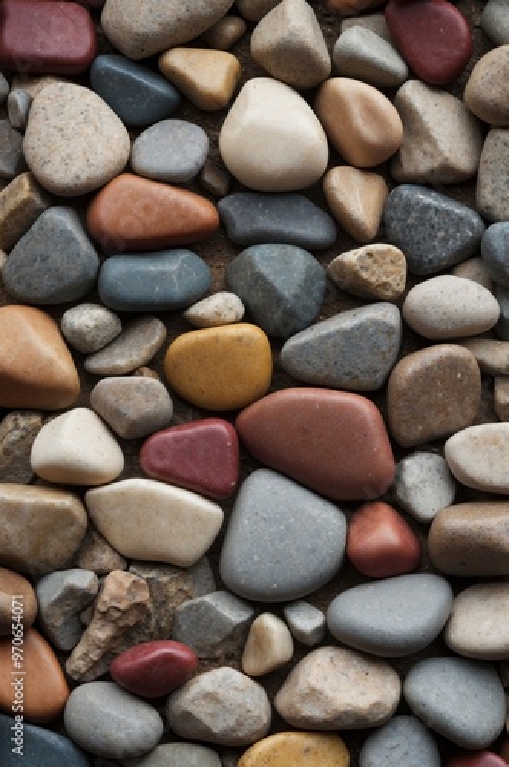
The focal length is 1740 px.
| direct distance the red pebble located at <154, 668>–the point at <497, 451> | 194 mm |
| the pebble located at <321, 441> z-depth | 846 mm |
| distance between the mustard yellow stone located at <220, 365> and the blue-gray stone located at <281, 540> | 90 mm |
| depth of the point at <497, 451> | 838 mm |
| the red pebble located at <154, 668> camera depth | 829 mm |
| the dark red stone located at <195, 457> camera range | 847 mm |
| the dark red stone located at <195, 457> distance from the pebble located at <321, 441> | 62 mm |
